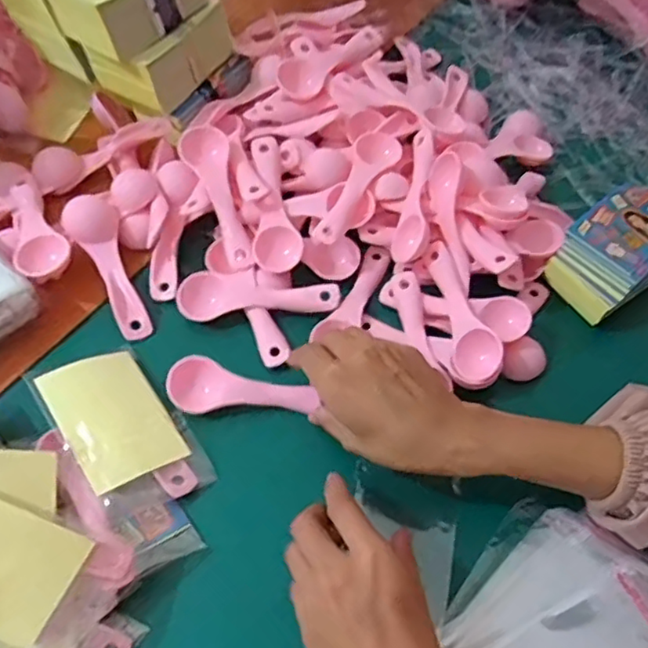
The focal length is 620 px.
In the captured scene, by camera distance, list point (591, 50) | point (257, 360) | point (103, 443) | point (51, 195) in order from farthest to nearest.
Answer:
point (591, 50) → point (51, 195) → point (257, 360) → point (103, 443)

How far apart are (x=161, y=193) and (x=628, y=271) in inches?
13.70

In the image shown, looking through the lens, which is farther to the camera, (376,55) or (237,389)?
(376,55)

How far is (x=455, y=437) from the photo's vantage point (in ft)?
1.082

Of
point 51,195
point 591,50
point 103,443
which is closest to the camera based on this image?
point 103,443

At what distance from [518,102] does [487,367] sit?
300 millimetres

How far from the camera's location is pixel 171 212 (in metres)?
0.498

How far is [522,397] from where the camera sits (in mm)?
431

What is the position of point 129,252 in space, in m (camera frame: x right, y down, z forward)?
(-0.141, -0.049, 0.494)

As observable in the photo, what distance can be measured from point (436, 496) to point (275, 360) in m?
0.148

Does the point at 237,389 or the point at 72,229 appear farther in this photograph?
the point at 72,229

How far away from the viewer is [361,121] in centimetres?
52.9

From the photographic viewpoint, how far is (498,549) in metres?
0.360

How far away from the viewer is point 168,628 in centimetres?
35.8

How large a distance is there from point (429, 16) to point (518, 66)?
0.113m

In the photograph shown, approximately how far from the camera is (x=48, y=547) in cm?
34.2

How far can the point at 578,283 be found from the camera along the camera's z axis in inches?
17.25

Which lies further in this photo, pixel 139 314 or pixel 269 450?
pixel 139 314

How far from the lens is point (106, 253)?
480mm

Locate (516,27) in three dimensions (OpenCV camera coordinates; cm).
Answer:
(19.4, -29.0, 63.6)

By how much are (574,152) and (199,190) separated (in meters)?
0.320

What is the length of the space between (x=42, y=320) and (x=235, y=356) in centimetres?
14.1

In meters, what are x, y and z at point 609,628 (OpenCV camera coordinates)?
(0.167, 0.178, 0.322)
